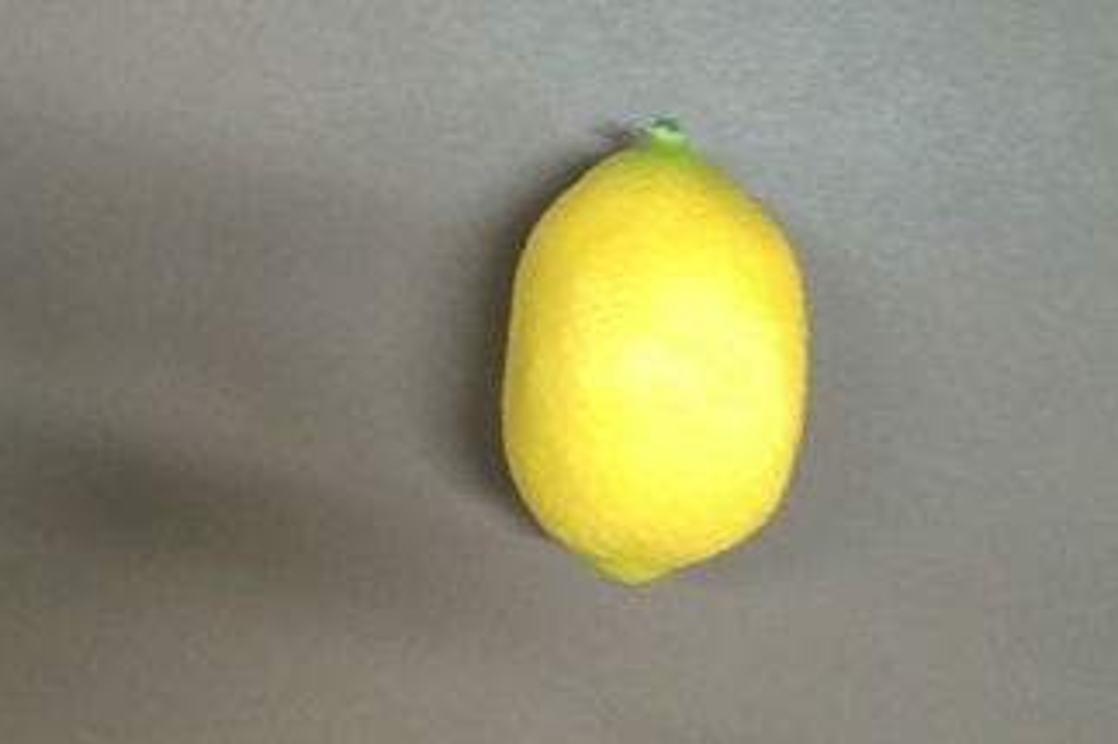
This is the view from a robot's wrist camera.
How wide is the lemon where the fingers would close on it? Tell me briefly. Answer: I'd estimate 2.2 inches.
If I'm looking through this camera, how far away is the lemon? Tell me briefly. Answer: Its depth is about 9.7 inches.
